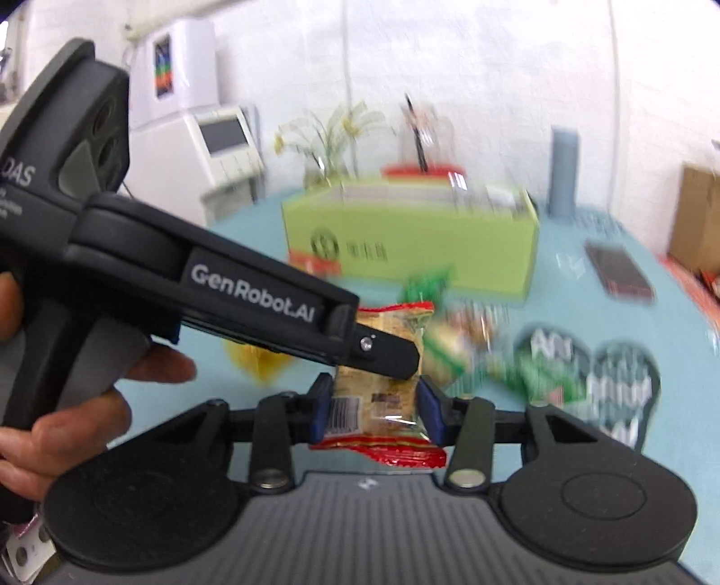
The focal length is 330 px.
Determine whether the grey bottle located at (562, 171) is positioned farther from the camera than the dark phone located at (618, 267). Answer yes or no. yes
What distance separates the spot at (316, 306) from the camera, in centimetres? Tell me briefly. 9.0 centimetres, roughly.
How far away from the viewer does the spot at (325, 241) sit, in centimetres? Answer in a sentence. Its depth is about 37.8 centimetres.
Is the separation between the spot at (198, 101) and the camera under 200 centimetres? Answer yes or no. yes
